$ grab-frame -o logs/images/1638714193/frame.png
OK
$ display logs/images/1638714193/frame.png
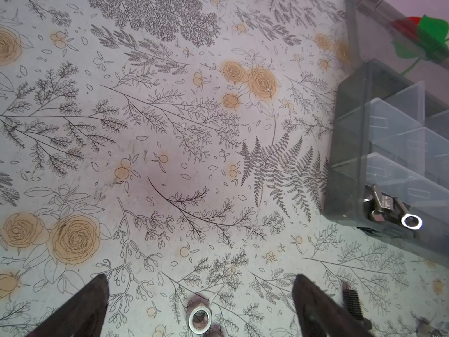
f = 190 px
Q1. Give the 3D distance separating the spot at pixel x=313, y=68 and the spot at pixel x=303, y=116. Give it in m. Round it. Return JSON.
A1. {"estimate_m": 0.08}

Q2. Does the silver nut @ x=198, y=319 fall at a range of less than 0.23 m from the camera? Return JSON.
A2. {"estimate": true}

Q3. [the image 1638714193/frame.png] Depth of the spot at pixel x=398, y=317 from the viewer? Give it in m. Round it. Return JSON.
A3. {"estimate_m": 0.26}

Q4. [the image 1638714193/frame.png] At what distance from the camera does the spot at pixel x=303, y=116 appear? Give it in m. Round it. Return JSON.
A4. {"estimate_m": 0.28}

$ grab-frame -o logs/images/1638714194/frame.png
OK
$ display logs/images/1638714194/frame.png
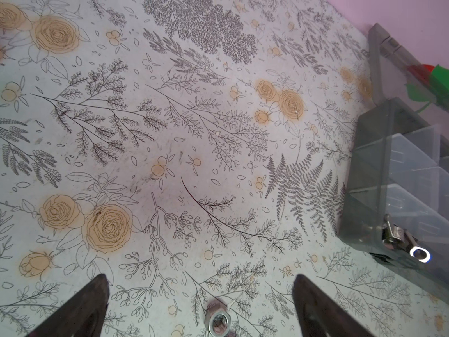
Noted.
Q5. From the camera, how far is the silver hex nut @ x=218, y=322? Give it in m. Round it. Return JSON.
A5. {"estimate_m": 0.18}

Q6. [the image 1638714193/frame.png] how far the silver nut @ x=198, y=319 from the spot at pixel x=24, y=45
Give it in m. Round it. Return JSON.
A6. {"estimate_m": 0.30}

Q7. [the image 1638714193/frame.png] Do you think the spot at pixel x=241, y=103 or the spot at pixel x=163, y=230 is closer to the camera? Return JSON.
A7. {"estimate": "spot at pixel x=163, y=230"}

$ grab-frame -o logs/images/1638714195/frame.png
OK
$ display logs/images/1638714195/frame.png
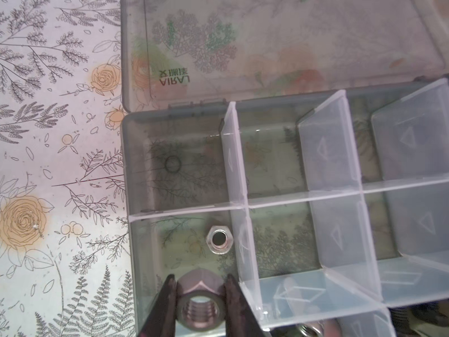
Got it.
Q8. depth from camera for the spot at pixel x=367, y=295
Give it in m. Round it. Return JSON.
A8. {"estimate_m": 0.13}

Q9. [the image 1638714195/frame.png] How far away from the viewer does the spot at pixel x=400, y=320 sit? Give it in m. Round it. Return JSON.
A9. {"estimate_m": 0.17}

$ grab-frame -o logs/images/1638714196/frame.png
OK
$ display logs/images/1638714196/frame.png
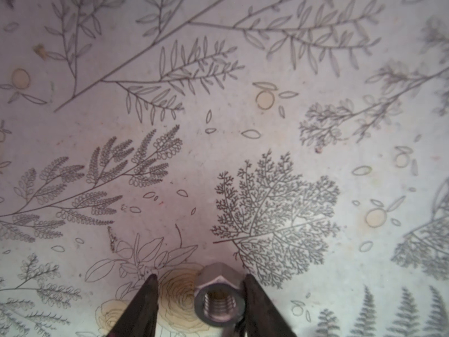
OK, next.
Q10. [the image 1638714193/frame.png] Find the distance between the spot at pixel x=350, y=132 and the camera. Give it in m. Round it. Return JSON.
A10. {"estimate_m": 0.25}

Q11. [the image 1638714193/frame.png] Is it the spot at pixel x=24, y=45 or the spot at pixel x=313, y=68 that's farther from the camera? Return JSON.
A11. {"estimate": "spot at pixel x=313, y=68"}

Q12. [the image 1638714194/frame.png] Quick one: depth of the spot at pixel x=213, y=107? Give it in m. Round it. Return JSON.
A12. {"estimate_m": 0.23}

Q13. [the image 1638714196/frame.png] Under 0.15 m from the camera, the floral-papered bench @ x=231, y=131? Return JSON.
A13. {"estimate": true}

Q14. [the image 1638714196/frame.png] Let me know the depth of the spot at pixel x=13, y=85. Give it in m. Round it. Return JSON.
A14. {"estimate_m": 0.07}

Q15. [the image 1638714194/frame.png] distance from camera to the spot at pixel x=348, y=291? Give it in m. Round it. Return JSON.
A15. {"estimate_m": 0.25}

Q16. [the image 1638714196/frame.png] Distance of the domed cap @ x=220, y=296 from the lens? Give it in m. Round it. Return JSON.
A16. {"estimate_m": 0.10}

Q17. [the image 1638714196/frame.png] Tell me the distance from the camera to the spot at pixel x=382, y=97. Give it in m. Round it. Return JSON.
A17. {"estimate_m": 0.09}

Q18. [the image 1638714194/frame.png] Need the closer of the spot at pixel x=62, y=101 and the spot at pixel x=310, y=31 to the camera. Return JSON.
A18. {"estimate": "spot at pixel x=62, y=101"}

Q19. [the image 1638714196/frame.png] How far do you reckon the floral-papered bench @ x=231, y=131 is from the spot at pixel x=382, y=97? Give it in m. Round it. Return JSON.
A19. {"estimate_m": 0.06}

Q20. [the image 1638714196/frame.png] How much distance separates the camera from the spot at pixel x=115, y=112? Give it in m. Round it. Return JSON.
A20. {"estimate_m": 0.08}

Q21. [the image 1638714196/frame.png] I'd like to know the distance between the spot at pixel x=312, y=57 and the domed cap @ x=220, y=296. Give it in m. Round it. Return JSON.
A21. {"estimate_m": 0.11}

